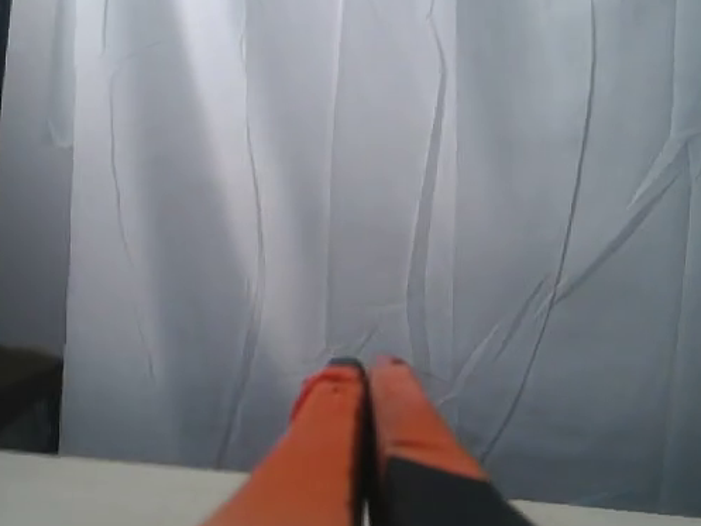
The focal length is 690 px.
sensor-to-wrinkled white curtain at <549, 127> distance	79.0 cm.
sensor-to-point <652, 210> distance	79.9 cm.
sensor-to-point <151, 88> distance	79.2 cm.
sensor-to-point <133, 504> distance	66.0 cm.
